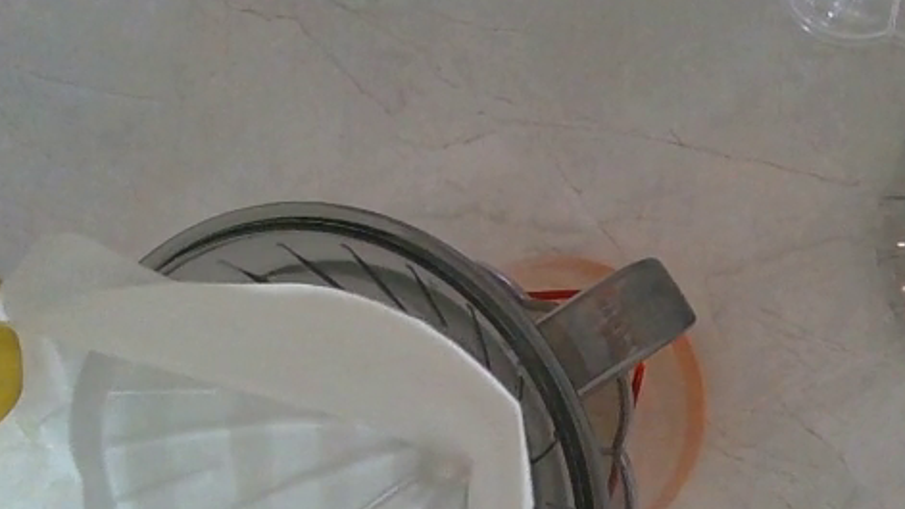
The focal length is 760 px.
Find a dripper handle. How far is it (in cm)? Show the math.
Position in the image: (615, 314)
Opposite edges: (594, 284), (642, 361)
Size in the image = √((642 - 594)² + (361 - 284)²) = 91 px
True size ≈ 1.4 cm
Depth = focal length · true size / size in the image = 760 · 1.4 / 91 = 11.7 cm
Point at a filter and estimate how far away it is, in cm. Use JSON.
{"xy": [289, 367], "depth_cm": 12.0}
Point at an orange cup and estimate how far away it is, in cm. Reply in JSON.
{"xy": [669, 404], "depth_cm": 26.8}
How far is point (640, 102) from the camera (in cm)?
26.9
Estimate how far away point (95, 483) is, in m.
0.135
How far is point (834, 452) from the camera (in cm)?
25.4
